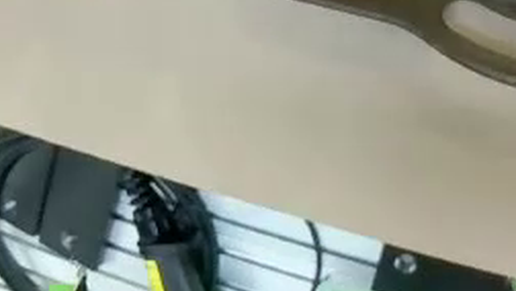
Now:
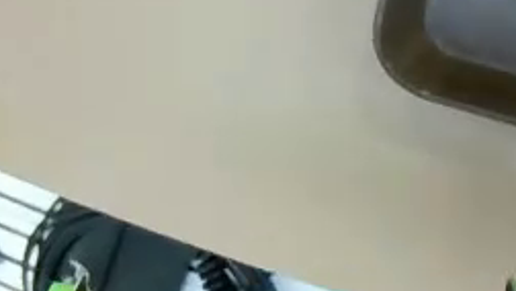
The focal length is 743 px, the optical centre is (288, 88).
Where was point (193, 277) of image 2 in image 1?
[124, 194]
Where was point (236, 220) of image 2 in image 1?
[133, 129]
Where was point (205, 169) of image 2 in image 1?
[102, 80]
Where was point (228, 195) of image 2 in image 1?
[124, 105]
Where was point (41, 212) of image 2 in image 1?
out of view
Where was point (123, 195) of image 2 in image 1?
[31, 111]
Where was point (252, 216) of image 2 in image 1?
[148, 124]
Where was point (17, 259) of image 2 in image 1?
out of view
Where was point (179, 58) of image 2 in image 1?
out of view
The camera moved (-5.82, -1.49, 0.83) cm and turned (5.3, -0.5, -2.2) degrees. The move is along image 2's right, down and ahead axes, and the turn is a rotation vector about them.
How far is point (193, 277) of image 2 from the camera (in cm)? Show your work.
Match in image 1: (124, 194)
Lens distortion: too large to triangulate
Estimated depth ≈ 58.9 cm
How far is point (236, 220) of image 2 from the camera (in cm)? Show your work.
Match in image 1: (133, 129)
Lens distortion: small
With the camera's turn undone = (133, 129) rotated by (-5.3, 0.5, 2.2) degrees = (136, 192)
Disparity in x = 136 - 236 = -100 px
Pixels from centre = 136 - 288 = -152 px
Depth = (focal length · move right - pixels from centre · move ahead) / disparity = (743 · (-5.82) - (-152) · 0.83) / (-100) = (-4324.26 - (-126.16)) / (-100) = -4198.1 / (-100) = 42.0 cm
